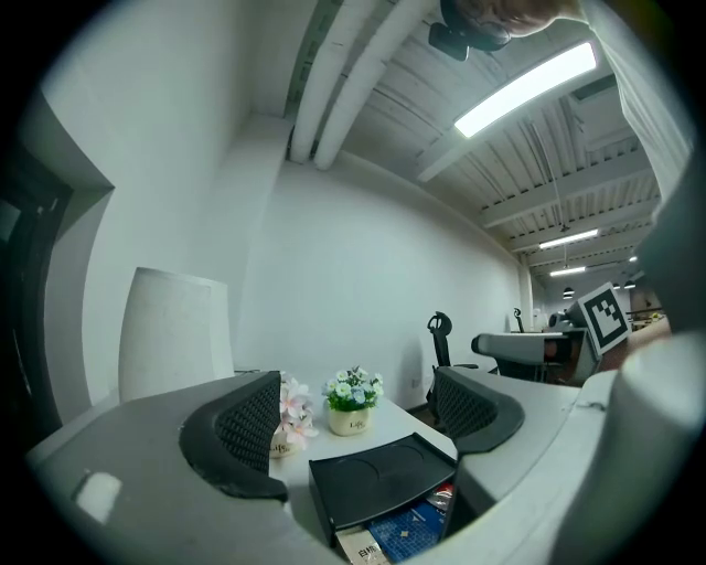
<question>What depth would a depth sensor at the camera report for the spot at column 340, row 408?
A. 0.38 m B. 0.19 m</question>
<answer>A. 0.38 m</answer>
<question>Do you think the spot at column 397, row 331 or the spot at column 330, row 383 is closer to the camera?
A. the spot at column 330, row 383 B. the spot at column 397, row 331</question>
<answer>A. the spot at column 330, row 383</answer>
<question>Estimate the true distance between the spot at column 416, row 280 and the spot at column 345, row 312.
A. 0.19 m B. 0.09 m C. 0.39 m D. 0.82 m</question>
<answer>D. 0.82 m</answer>
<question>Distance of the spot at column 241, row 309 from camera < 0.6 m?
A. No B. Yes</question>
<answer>A. No</answer>
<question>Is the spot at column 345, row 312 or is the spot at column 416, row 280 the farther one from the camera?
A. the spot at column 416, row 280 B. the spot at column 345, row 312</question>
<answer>A. the spot at column 416, row 280</answer>
